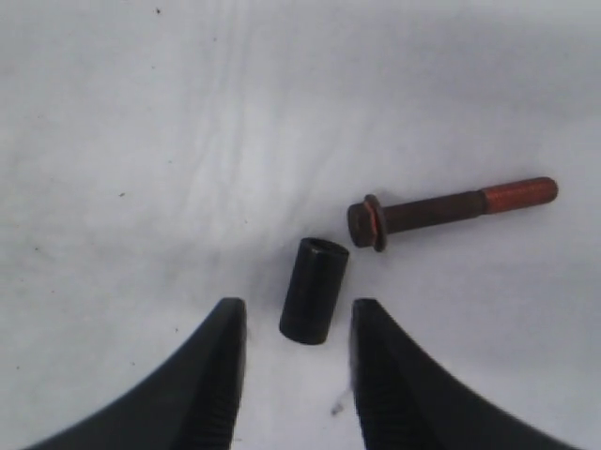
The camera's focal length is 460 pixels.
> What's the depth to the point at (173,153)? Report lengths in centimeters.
16.7 centimeters
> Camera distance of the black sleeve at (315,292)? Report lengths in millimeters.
161 millimeters
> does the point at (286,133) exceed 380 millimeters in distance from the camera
No
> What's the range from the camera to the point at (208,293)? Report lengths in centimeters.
17.7 centimeters
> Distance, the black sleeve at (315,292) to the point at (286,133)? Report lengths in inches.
2.3 inches
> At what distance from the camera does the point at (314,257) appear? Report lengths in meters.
0.160 meters
